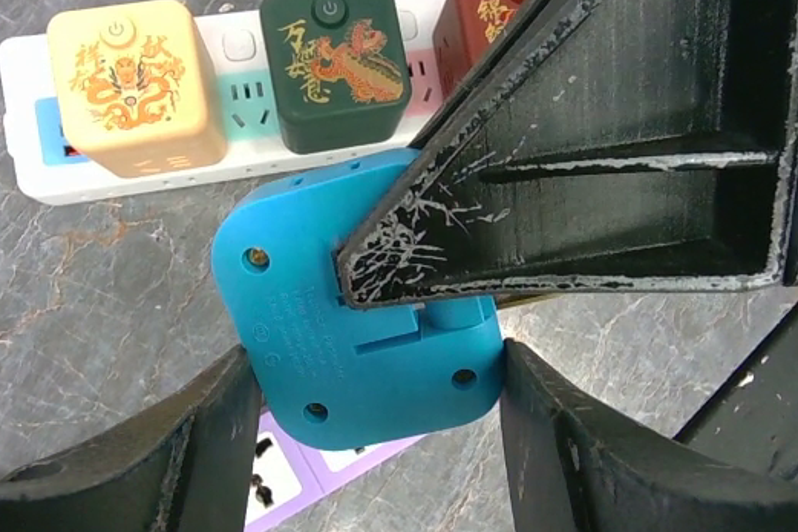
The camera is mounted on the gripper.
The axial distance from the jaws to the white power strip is 8.1 in.
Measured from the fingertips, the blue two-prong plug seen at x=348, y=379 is 0.6 in away.
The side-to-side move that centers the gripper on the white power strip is 3.1 in to the left.
